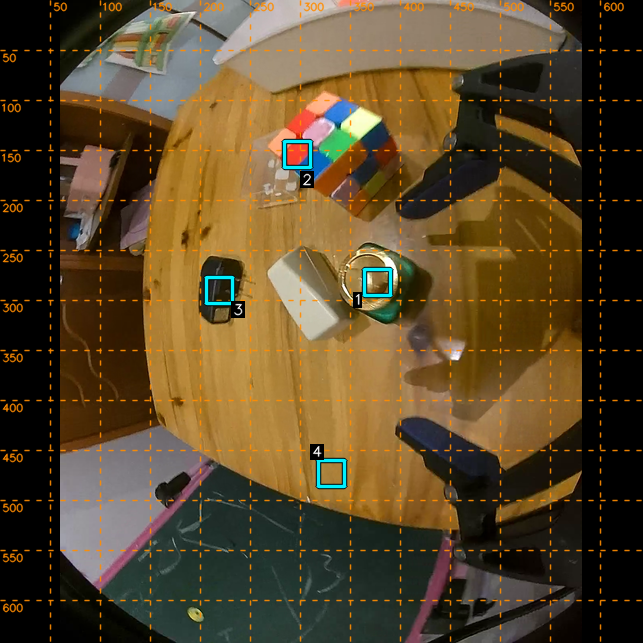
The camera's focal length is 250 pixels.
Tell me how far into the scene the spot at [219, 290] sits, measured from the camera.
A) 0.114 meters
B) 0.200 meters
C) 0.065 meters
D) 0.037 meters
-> B
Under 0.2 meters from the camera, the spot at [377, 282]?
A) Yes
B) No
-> A
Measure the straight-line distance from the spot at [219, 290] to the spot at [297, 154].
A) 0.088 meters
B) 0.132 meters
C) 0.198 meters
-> B
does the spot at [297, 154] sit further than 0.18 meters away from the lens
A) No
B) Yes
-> A
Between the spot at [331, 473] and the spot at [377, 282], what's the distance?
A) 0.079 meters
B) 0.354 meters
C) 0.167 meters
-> C
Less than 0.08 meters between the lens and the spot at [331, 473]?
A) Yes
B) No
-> B
